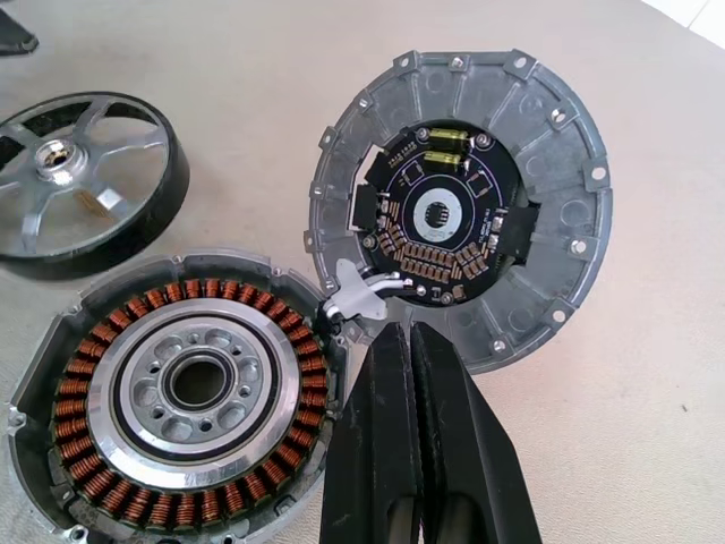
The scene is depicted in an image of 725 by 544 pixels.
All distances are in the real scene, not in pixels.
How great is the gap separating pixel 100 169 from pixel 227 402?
12.4 centimetres

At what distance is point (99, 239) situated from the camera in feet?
0.541

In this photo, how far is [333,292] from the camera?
0.147 m

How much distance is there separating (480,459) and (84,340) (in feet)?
0.415

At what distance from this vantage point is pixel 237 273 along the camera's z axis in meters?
0.160

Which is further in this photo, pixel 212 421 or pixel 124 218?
pixel 124 218

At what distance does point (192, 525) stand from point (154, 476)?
1.6cm

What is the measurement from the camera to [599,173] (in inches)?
3.99

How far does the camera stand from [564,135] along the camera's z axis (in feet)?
0.348

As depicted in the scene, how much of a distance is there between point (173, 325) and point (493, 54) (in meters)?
0.122

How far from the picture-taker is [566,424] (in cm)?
17.4

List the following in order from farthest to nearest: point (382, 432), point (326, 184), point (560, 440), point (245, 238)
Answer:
1. point (245, 238)
2. point (560, 440)
3. point (326, 184)
4. point (382, 432)

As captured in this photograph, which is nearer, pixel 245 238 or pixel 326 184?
pixel 326 184

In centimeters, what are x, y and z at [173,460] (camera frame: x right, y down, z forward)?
(-4.9, 5.2, 12.0)

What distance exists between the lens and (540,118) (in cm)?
10.9

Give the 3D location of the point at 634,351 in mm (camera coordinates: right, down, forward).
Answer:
(127, 37, 200)

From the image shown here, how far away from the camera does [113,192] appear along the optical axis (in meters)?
0.177

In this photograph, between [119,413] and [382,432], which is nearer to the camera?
[382,432]

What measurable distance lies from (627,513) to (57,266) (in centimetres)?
22.6

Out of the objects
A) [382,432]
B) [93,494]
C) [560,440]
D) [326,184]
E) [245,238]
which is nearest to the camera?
[382,432]

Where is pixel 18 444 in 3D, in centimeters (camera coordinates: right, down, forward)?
(-8.6, 4.5, 11.3)

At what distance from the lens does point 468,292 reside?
127 millimetres

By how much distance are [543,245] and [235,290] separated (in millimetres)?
100
